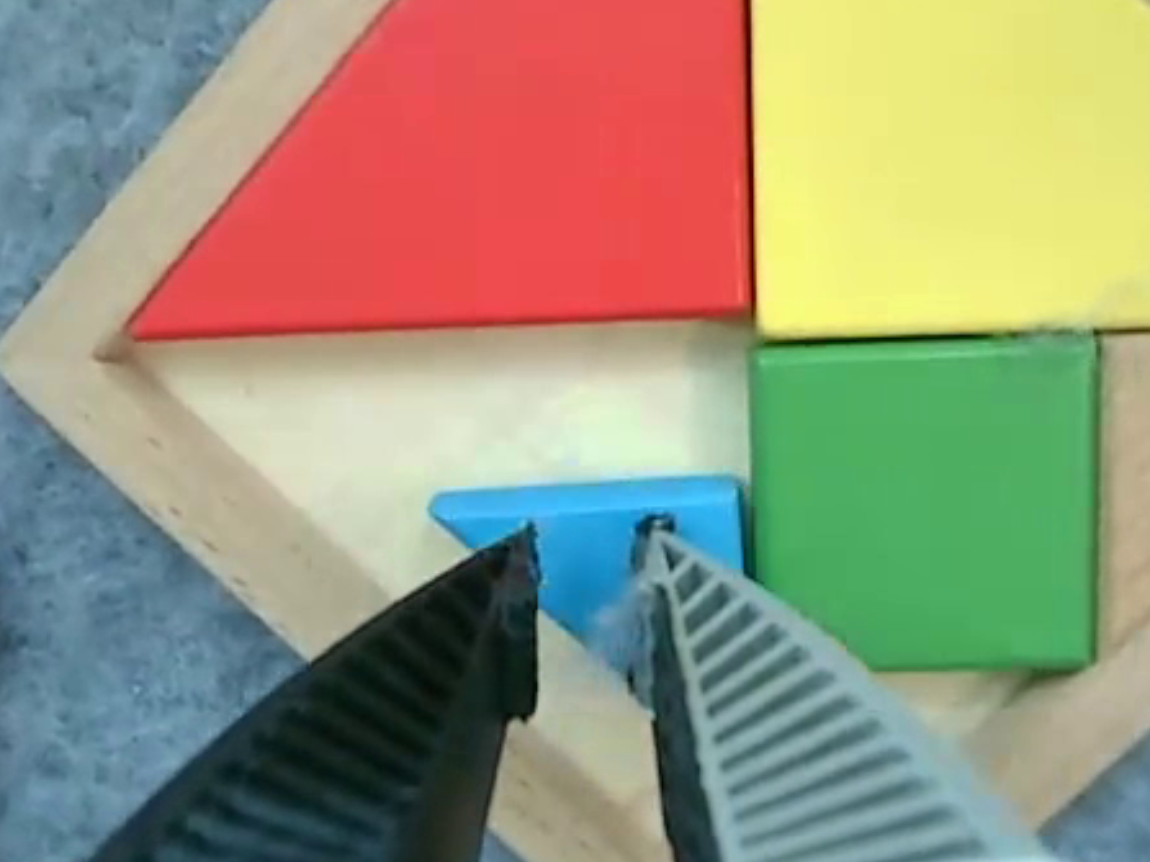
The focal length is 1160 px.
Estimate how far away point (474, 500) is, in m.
0.130
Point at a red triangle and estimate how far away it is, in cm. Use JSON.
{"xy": [523, 153], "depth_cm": 11.9}
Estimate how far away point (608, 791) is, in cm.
13.5
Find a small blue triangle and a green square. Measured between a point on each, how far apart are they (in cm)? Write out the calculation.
Small blue triangle: at (585, 523), depth ≈ 12.5 cm
Green square: at (922, 467), depth ≈ 12.0 cm
Difference in the image plane ≈ 3.5 cm
Depth difference = 12.5 − 12.0 = 0.5 cm
Straight-line distance = √(difference in the image plane² + depth difference²) = √(3.5² + 0.5²) = 3.5 cm
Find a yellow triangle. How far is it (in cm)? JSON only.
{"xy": [996, 150], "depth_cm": 11.5}
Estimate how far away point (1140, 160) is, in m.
0.114
